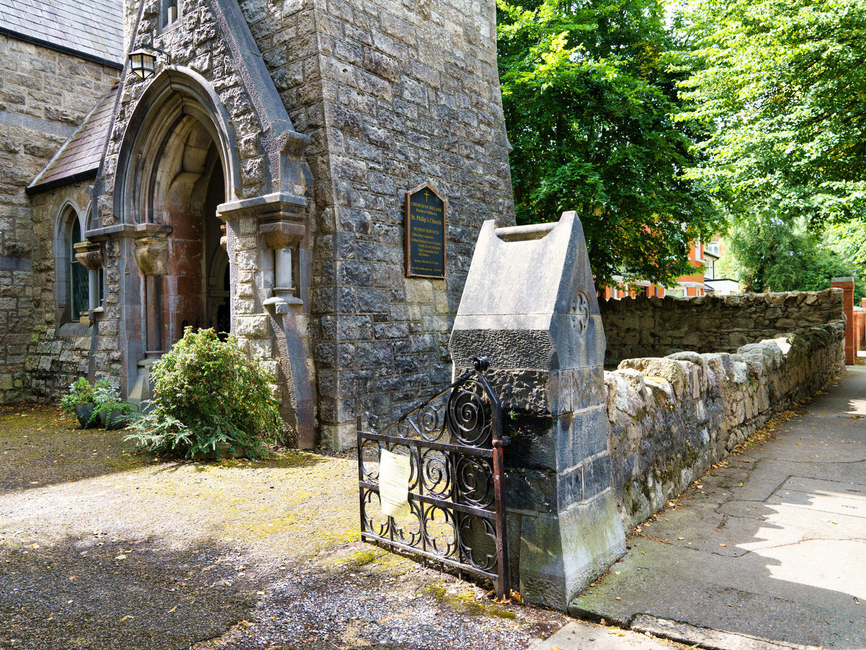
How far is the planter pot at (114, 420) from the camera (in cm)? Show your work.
Endpoints: (99, 417), (129, 417)
Physical span ≈ 38.4 cm
Span in pixels = 129 - 99 = 30 px
Focal length ≈ 610 px
Distance = focal length · physical span / span in pixels = 610 · 38.4 / 30 = 780.8 cm
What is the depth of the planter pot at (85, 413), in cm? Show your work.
Endpoints: (84, 403), (84, 428)
Physical span ≈ 32.7 cm
Span in pixels = 428 - 403 = 25 px
Distance = focal length · physical span / span in pixels = 610 · 32.7 / 25 = 797.9 cm
